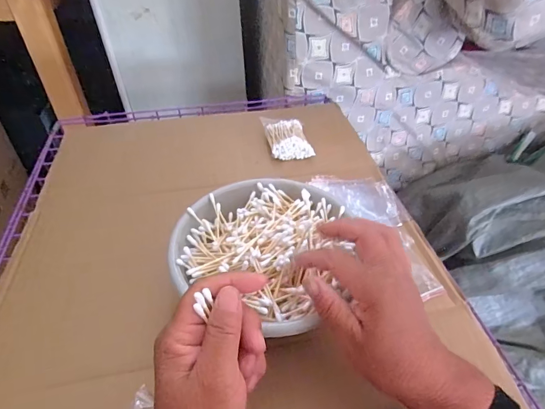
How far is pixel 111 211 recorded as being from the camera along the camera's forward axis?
1.665ft

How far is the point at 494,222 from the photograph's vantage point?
0.718m

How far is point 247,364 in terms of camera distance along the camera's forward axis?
25.7 centimetres

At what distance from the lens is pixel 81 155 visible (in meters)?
0.587

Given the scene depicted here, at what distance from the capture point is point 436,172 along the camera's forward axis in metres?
0.922

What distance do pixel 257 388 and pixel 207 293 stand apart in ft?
0.418

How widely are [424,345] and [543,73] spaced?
1051 mm

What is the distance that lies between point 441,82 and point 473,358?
0.594m

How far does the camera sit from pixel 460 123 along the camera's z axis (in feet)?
2.725

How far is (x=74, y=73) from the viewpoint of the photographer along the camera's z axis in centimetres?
105.1

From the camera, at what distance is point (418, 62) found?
720 millimetres

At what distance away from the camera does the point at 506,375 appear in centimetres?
33.7

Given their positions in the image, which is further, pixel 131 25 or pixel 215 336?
pixel 131 25

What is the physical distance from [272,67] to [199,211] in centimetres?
51.9

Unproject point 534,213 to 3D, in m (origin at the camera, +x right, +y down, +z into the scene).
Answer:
(0.520, 0.017, 0.702)

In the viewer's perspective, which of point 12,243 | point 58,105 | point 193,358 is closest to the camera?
point 193,358

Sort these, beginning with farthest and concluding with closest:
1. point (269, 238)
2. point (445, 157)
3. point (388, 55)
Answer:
point (445, 157), point (388, 55), point (269, 238)

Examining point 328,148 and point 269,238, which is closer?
point 269,238

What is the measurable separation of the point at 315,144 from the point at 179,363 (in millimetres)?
439

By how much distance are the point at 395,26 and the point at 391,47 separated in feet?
0.125

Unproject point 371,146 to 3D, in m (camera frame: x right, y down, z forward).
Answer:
(0.227, -0.132, 0.830)

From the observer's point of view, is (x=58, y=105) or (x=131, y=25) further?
(x=58, y=105)

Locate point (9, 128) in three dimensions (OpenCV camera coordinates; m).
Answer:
(-0.741, -0.214, 1.093)
